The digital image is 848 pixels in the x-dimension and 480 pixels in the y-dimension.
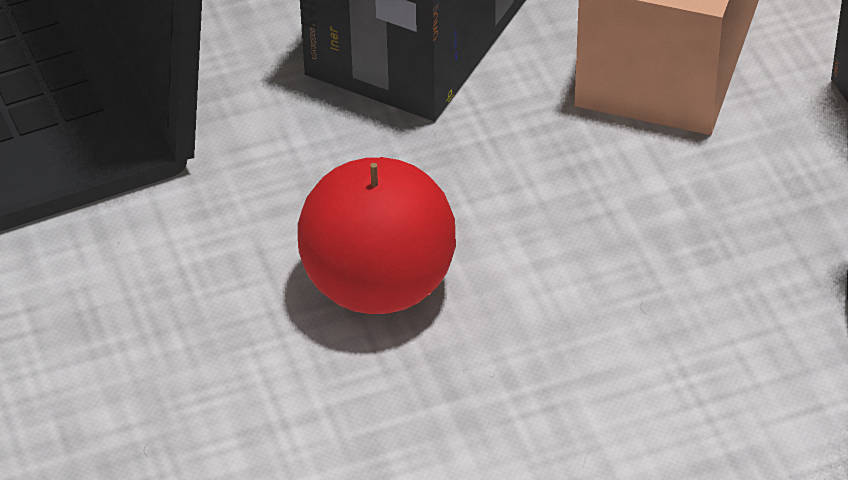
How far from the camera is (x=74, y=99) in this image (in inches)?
41.27

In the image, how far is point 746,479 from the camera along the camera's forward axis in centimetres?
92.8

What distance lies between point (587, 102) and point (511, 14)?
61 mm

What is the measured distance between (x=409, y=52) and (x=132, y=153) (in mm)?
117

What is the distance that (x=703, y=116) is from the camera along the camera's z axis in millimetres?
1041

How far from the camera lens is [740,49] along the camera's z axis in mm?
1077

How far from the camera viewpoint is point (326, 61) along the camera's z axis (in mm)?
1061

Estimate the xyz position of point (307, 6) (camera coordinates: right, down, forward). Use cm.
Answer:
(-4.7, -9.4, 104.4)

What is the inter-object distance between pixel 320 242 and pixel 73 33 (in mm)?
185

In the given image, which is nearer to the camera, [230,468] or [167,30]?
[230,468]

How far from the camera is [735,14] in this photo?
1036 mm

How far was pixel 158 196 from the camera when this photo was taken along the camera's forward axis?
1.029 m

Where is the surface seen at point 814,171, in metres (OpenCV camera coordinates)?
(0.156, -0.027, 1.032)

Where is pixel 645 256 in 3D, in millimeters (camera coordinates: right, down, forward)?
(86, 6, 1003)

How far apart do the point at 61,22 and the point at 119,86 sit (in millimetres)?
48

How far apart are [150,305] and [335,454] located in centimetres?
10.3

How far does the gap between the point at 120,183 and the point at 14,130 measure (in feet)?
0.168

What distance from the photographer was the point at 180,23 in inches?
38.56

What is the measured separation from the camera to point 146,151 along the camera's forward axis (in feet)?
3.375
